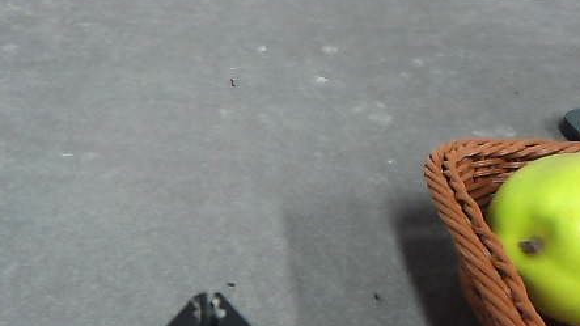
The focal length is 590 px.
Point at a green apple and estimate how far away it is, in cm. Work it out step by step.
Pixel: (553, 215)
Edge pixels: (552, 155), (552, 317)
Size in the image = 317 - 155 = 162 px
Real size ≈ 6.9 cm
Depth = focal length * real size / size in the image = 590 * 6.9 / 162 = 25.1 cm
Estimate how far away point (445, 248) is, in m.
0.330
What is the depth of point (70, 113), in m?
0.451
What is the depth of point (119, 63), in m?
0.532
